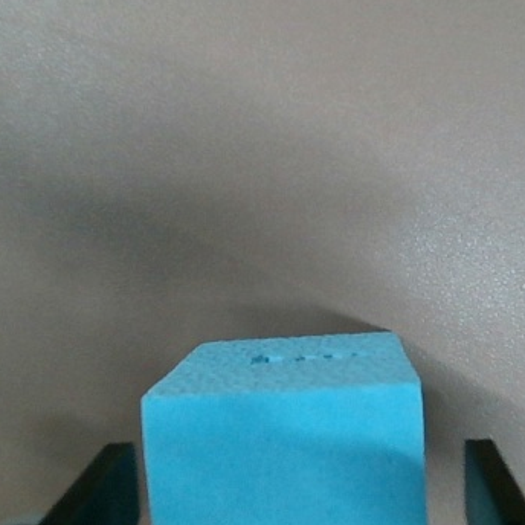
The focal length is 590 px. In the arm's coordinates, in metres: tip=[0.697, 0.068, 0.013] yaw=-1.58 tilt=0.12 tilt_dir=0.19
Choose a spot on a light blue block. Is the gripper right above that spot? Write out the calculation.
Light blue block: pixel (284, 454)
Where the gripper would land: (301, 453)
Offset right in the image ≈ 0.000 m
Offset up in the image ≈ 0.015 m
Image right, in the arm's axes = (cos(yaw), sin(yaw)) = (cos(-1.58), sin(-1.58)) = (-0.009, -1.000)
Image up, in the arm's axes = (-sin(yaw), cos(yaw)) = (1.000, -0.009)
Move = offset right × image right + offset up × image up = 0.000 × (-0.009, -1.000) + 0.015 × (1.000, -0.009) = (0.015, 0.000) m
Goal = tip + move = (0.697, 0.068) + (0.015, 0.000) = (0.712, 0.068) m
Distance to move = √(0.015² + 0.000²) = 0.015 m
Lined up (within 0.02 m)? 0.015 < 0.02, so yes
